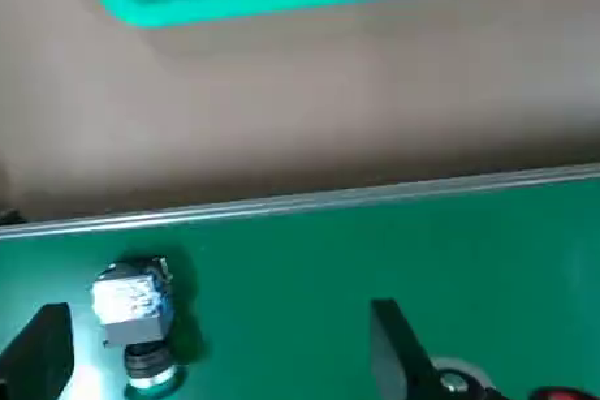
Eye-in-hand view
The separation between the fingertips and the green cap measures 178 millimeters.
